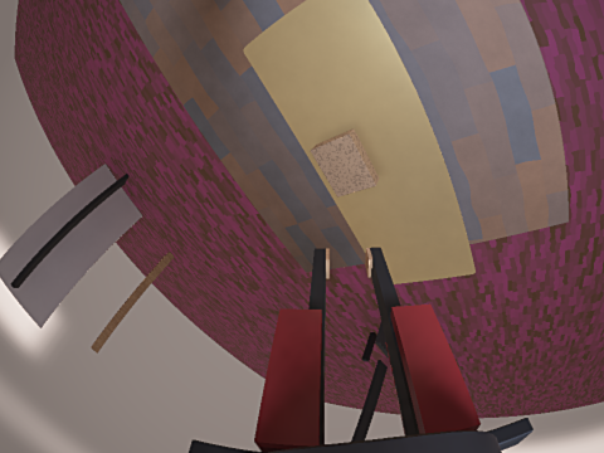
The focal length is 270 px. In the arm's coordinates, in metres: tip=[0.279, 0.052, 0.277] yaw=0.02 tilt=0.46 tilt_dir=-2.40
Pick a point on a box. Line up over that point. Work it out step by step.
Box: at (345, 164)
Spot straight below the gripper: (403, 120)
Gap right in the picture ≈ -0.080 m
Gap up in the picture ≈ -0.074 m
Picture right, in the arm's axes = (cos(yaw), sin(yaw)) = (cos(0.02), sin(0.02)) = (1.000, 0.020)
Picture up, in the arm's axes = (-sin(yaw), cos(yaw)) = (-0.020, 1.000)
Move = gap right × picture right + gap up × picture up = -0.080 × (1.000, 0.020) + (-0.074) × (-0.020, 1.000) = (-0.079, -0.076) m
Target = tip + move = (0.279, 0.052) + (-0.079, -0.076) = (0.200, -0.024) m
Length of the move = √((-0.079)² + (-0.076)²) = 0.110 m
Lined up before moving (within 0.02 m)? 0.110 ≥ 0.02, so no
